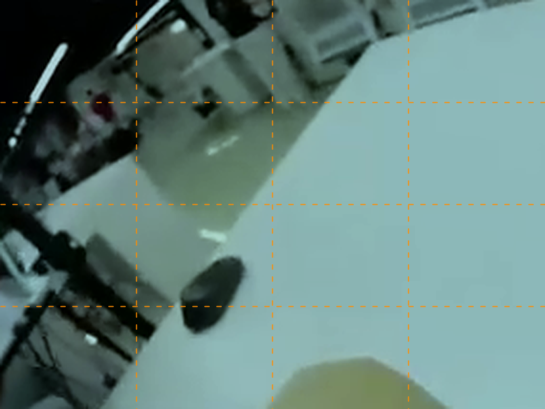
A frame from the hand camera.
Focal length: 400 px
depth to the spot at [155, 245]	1.8 m
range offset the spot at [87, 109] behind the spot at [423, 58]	4.0 m
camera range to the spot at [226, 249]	0.5 m
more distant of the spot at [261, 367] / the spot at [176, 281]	the spot at [176, 281]
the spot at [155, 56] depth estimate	4.6 m
